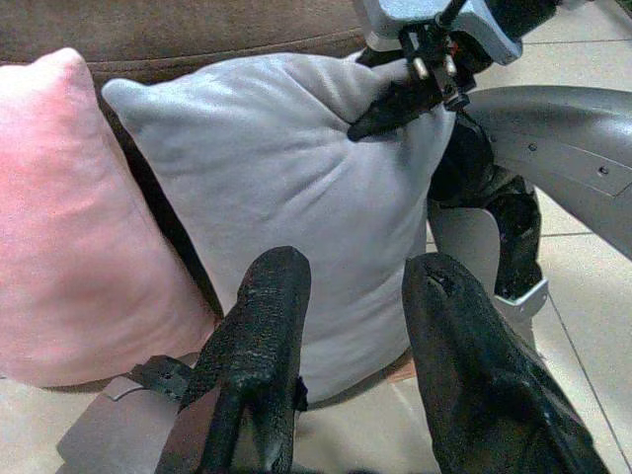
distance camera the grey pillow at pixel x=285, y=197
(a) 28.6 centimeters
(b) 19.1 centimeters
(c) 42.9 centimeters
a
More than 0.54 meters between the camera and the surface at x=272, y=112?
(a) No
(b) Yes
a
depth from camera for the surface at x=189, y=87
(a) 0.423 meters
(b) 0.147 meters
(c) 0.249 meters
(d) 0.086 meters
c
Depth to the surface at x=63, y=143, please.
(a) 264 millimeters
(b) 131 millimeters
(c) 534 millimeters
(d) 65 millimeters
a
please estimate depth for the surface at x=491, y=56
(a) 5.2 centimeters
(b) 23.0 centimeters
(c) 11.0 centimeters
b
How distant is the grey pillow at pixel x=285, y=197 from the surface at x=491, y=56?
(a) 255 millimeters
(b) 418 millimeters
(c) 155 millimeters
c
